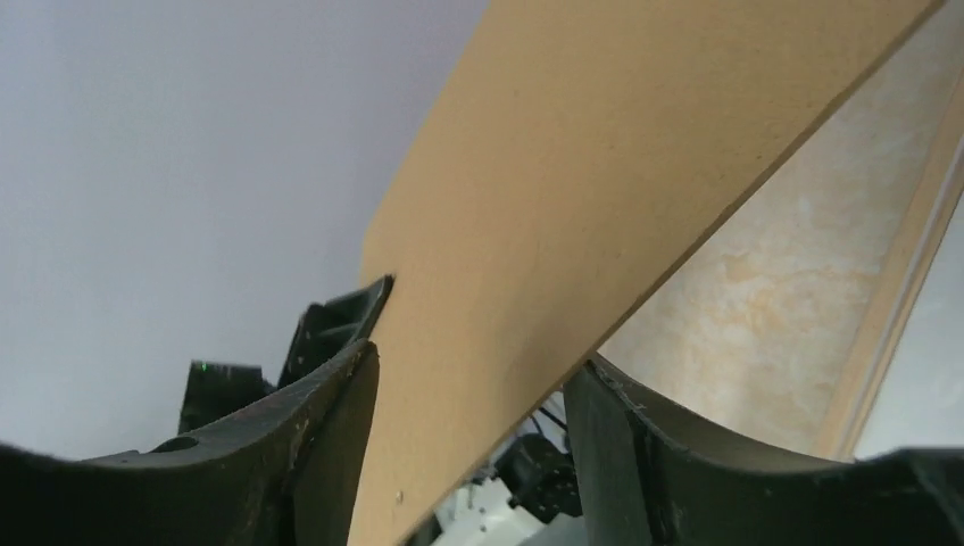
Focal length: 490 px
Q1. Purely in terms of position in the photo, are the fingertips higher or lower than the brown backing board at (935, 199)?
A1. lower

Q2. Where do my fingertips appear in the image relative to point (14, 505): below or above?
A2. above

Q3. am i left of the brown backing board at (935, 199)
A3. yes

